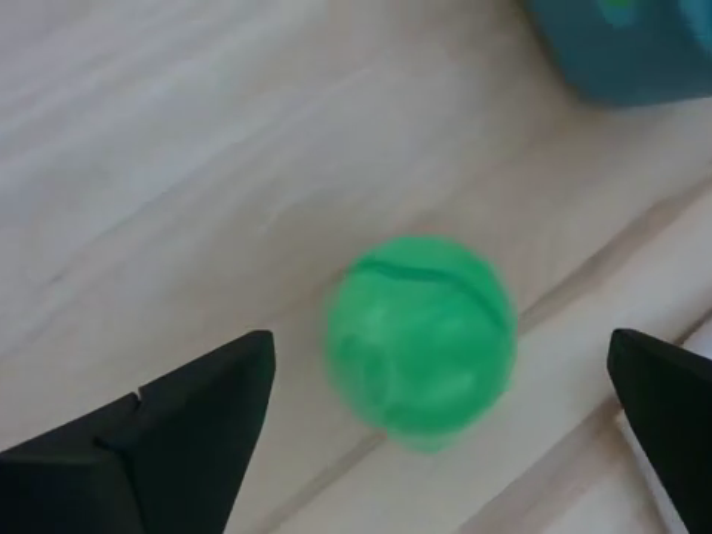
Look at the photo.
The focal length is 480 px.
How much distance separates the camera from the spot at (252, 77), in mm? roughly 136 millimeters
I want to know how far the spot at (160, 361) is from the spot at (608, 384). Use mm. roughly 148 millimeters
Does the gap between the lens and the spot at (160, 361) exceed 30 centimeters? no
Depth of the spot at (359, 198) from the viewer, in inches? roughly 5.7 inches
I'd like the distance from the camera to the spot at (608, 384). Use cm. roughly 16.4 centimeters
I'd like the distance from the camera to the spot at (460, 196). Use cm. roughly 15.0 centimeters
